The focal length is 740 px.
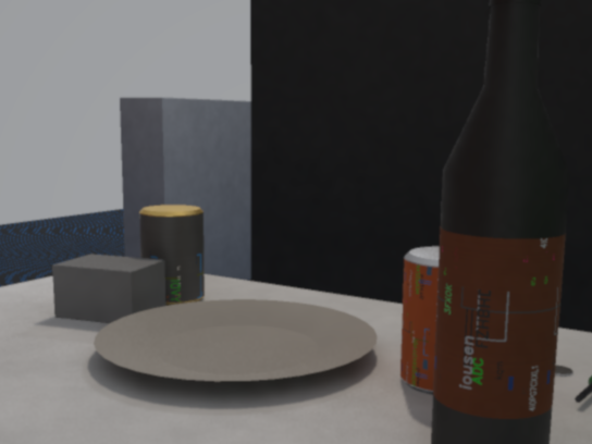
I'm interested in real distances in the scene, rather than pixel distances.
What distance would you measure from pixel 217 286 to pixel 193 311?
0.177 meters

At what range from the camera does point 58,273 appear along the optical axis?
2.621ft

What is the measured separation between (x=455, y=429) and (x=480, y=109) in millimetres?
197

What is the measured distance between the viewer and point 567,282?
1.109 metres

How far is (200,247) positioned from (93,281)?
0.454 feet

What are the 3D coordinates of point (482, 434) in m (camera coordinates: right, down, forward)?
(0.114, 0.130, 0.443)

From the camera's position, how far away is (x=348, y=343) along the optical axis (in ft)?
2.233

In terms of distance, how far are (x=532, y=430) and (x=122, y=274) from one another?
0.467m

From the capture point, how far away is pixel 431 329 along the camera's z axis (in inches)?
22.67

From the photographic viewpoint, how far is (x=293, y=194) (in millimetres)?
1358

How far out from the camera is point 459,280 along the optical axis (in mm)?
442

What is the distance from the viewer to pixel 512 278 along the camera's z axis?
0.427 meters

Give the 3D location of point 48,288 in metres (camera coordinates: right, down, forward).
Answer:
(-0.312, 0.085, 0.942)

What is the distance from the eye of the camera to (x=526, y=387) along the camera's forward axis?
0.438 metres

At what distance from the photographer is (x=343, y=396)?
1.908ft

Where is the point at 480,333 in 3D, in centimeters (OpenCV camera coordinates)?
(11.0, 6.6, 43.7)

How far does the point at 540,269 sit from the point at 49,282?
28.46 inches
